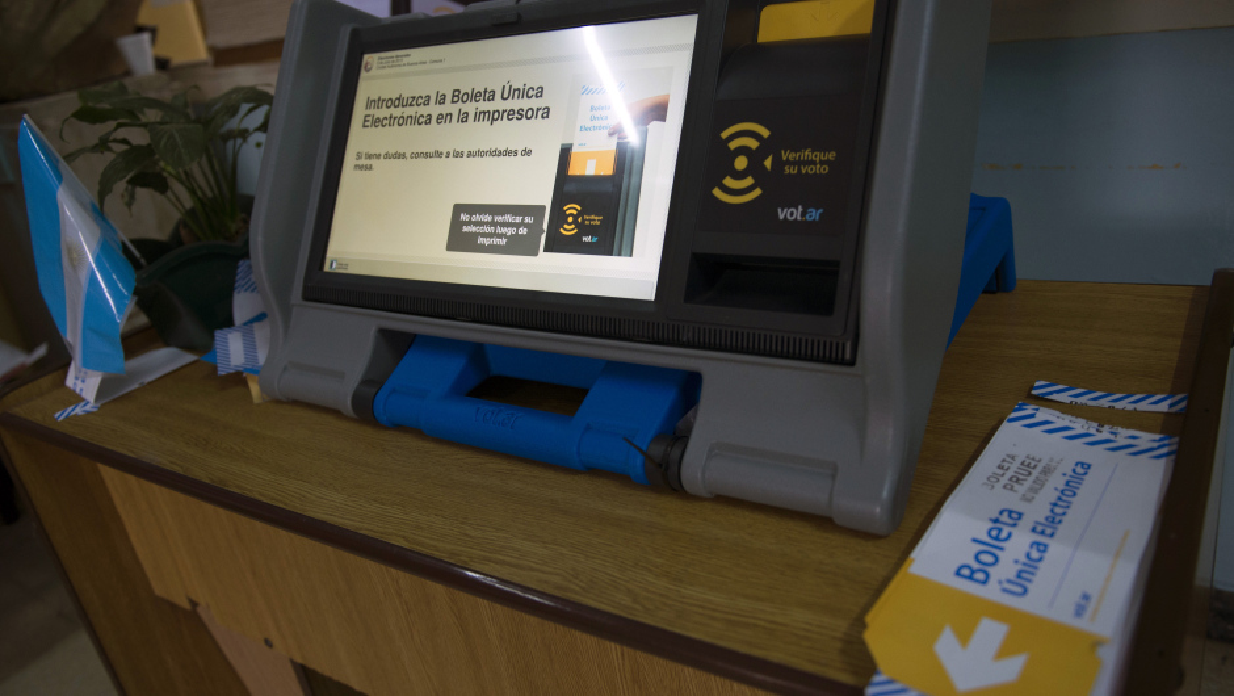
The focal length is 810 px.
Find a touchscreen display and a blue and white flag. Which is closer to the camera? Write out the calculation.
Touchscreen display: at (516, 160), depth ≈ 68.8 cm
Blue and white flag: at (75, 256), depth ≈ 83.0 cm
Depths: 68.8 < 83.0
Answer: touchscreen display
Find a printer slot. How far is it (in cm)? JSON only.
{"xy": [764, 284], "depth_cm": 60.6}
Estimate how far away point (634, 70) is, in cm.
64.2
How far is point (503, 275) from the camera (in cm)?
68.2
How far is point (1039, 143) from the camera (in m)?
1.005
